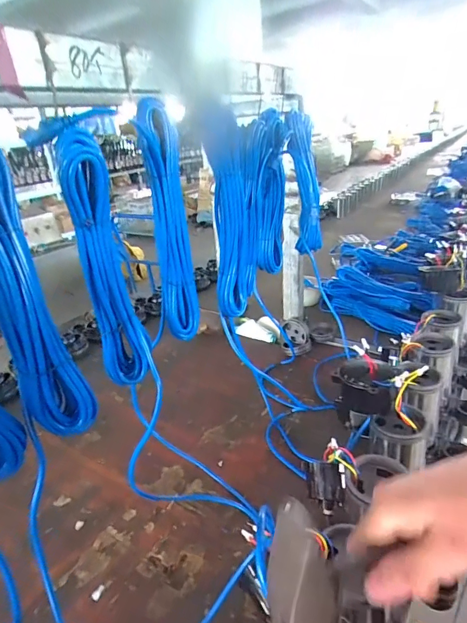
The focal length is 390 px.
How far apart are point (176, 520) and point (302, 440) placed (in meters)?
0.330

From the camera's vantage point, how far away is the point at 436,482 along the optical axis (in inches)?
11.15

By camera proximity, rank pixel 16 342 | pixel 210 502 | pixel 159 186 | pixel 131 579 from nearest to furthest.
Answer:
pixel 16 342 → pixel 159 186 → pixel 131 579 → pixel 210 502

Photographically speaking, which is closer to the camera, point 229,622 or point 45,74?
point 45,74

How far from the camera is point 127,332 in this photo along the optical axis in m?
0.555

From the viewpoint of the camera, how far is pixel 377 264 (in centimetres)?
165.3

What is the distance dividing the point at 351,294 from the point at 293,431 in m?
0.691

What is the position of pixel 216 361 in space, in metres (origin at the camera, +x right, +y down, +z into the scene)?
(-0.056, 0.164, 1.269)

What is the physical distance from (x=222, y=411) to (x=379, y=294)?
743 mm

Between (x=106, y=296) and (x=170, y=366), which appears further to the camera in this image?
(x=170, y=366)

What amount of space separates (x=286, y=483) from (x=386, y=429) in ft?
0.840

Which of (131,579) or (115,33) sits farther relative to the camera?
(115,33)

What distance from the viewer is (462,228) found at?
140.4 cm

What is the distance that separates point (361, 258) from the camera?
1635 millimetres

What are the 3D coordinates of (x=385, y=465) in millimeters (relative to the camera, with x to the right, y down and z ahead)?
(228, 231, 578)

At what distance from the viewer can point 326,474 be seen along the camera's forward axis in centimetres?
66.3

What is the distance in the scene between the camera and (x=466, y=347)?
3.632 feet

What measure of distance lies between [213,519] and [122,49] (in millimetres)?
784

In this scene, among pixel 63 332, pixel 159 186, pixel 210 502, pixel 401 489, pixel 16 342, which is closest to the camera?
pixel 401 489

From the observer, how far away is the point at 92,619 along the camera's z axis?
23.26 inches

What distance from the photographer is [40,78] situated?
1.446 feet

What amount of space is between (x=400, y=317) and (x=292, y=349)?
16.90 inches

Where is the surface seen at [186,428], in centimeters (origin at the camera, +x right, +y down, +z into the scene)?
(-12.2, 30.6, 100.9)
